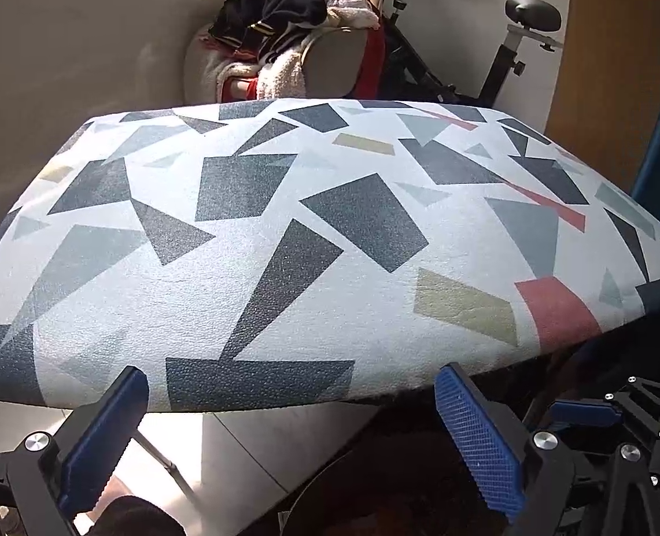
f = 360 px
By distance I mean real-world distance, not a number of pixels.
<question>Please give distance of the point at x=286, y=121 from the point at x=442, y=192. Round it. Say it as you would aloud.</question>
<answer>twenty-nine centimetres</answer>
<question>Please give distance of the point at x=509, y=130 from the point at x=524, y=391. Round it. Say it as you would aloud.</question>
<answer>fifty-eight centimetres</answer>
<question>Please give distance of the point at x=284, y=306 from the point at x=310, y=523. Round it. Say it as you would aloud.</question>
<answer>twenty-four centimetres</answer>
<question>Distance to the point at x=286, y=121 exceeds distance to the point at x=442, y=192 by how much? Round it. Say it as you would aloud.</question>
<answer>fifteen centimetres</answer>
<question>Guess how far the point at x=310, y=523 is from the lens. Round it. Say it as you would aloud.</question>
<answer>thirty centimetres</answer>
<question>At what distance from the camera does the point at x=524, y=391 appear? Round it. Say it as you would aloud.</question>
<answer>seventy-three centimetres</answer>
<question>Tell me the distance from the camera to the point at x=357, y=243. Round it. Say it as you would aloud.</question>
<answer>thirty-one centimetres</answer>
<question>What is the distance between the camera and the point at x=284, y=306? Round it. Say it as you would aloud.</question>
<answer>twenty-five centimetres</answer>
